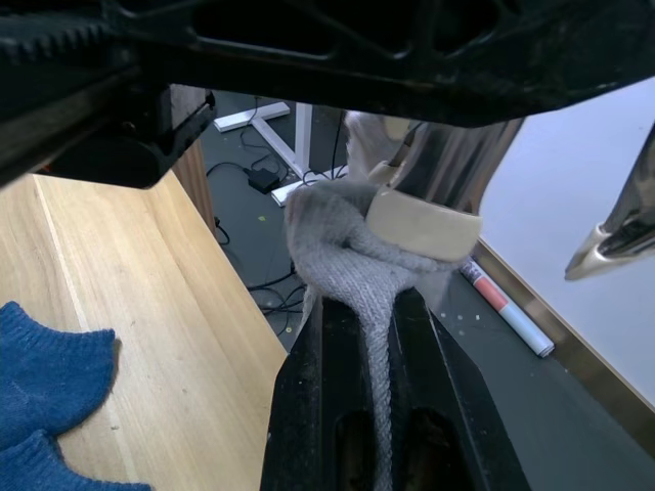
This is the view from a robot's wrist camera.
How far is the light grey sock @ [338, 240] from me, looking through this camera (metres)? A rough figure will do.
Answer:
Somewhere near 0.08 metres.
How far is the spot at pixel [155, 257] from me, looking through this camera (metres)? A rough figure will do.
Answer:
Somewhere near 0.30 metres.
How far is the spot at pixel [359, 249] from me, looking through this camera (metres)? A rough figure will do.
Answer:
Somewhere near 0.08 metres.
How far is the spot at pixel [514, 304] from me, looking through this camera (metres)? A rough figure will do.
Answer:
Somewhere near 1.03 metres.
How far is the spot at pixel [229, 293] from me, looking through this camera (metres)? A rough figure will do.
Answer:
Somewhere near 0.28 metres.
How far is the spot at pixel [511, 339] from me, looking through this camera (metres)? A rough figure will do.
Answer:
Somewhere near 1.00 metres.
